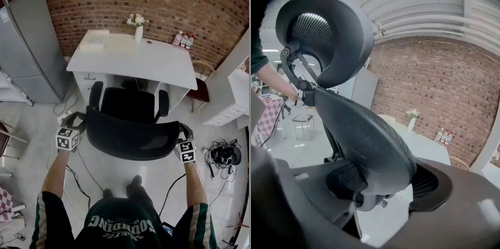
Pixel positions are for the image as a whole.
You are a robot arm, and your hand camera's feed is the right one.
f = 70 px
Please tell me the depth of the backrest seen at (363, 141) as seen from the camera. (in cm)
~6.6 centimeters
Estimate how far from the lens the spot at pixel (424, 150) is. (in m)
~0.633 meters
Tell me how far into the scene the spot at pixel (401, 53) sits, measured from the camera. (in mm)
~1026 millimeters
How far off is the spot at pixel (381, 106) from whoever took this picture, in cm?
~150.5 centimeters
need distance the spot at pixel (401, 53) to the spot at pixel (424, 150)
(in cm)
~171.7 centimeters
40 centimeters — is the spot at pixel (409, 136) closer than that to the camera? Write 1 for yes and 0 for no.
0
